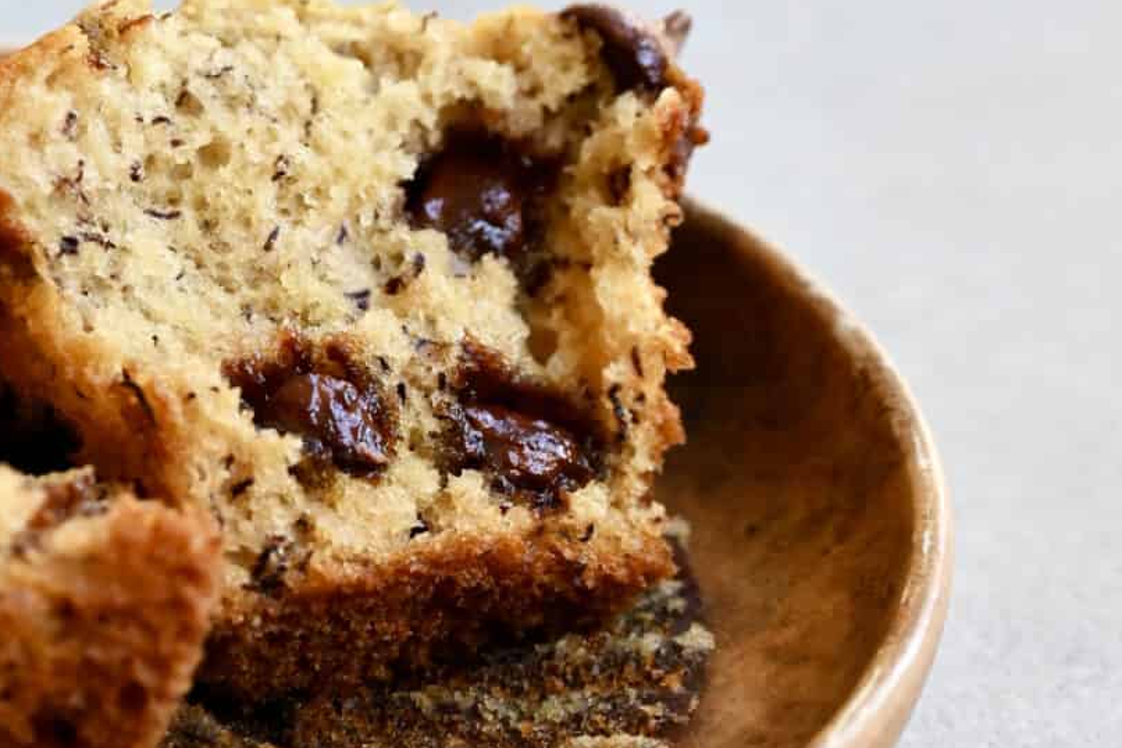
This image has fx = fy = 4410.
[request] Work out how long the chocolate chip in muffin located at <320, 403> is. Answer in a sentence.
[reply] At full length, the chocolate chip in muffin located at <320, 403> measures close to 1.4cm.
